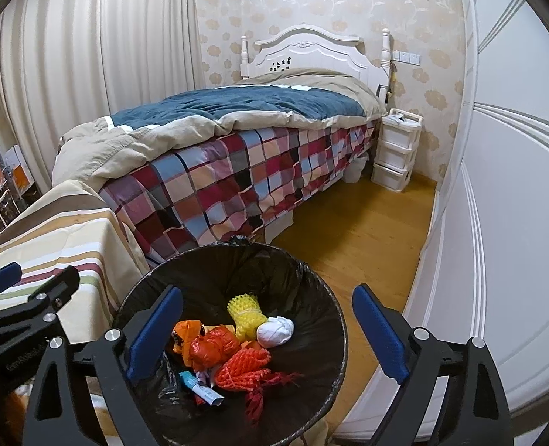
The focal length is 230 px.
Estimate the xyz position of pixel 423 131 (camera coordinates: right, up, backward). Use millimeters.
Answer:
(1199, 734, -1430)

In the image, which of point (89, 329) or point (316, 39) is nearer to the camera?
point (89, 329)

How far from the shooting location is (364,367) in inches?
24.52

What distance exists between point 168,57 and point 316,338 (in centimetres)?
245.2

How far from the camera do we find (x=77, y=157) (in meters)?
0.367

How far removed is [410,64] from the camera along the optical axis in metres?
1.203

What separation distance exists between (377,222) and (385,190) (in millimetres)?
426

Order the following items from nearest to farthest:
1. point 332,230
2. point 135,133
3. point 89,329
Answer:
point 89,329, point 135,133, point 332,230

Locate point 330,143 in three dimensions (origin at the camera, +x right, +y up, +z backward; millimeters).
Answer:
(265, 375, -1010)

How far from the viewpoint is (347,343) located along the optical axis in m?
0.195

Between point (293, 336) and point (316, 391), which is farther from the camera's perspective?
point (293, 336)

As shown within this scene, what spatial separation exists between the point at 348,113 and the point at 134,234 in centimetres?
106.2

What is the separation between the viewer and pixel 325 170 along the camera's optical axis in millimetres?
1030

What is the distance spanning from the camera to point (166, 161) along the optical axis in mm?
464

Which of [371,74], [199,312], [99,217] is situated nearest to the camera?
[99,217]

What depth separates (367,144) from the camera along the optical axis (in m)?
1.406

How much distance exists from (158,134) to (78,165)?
0.639 feet

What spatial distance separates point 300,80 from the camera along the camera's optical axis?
149.0 cm

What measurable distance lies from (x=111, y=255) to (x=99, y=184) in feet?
0.740

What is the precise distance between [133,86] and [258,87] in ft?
3.814

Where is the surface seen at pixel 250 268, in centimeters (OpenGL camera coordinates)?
(-3.5, -6.6, -32.6)

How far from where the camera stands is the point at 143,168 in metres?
0.431
